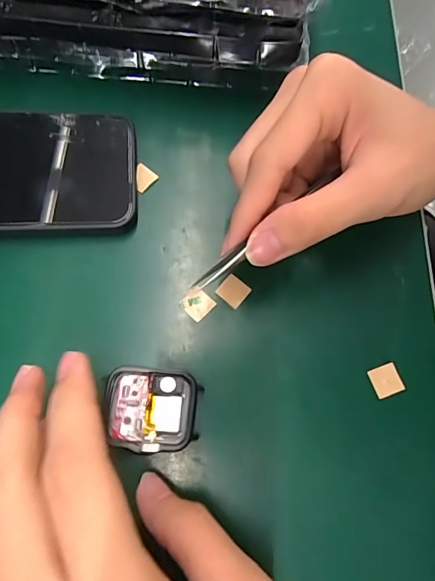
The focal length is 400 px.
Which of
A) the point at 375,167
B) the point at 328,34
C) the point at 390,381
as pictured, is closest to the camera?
the point at 375,167

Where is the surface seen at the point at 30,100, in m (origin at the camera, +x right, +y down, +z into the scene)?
(-0.127, -0.129, 0.282)

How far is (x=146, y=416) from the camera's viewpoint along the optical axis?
19.5cm

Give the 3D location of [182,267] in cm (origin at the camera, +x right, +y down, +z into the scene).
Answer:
(-1.9, -1.2, 23.0)

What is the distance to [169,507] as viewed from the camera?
6.35 inches

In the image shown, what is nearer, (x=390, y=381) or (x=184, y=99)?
(x=390, y=381)

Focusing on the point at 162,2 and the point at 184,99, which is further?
the point at 184,99

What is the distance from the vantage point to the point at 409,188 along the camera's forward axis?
18.2cm

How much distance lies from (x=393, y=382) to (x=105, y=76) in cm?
26.0

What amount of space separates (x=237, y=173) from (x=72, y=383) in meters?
0.123

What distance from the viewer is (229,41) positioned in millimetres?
236

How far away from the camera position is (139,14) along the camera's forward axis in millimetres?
237

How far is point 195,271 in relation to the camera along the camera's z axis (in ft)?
0.748

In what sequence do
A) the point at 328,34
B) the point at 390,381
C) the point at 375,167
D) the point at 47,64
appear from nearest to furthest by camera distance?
the point at 375,167 < the point at 390,381 < the point at 47,64 < the point at 328,34

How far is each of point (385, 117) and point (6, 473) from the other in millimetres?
210

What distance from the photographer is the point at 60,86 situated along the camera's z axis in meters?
0.275

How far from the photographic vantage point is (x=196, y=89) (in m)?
0.274

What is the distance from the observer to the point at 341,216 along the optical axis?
0.179m

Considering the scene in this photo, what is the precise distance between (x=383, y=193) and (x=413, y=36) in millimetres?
1332

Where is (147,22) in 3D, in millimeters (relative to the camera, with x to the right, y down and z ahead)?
(-40, -156, 238)

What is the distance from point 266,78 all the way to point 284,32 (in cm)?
3.5

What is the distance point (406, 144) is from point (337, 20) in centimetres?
16.1

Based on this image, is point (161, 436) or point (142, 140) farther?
point (142, 140)
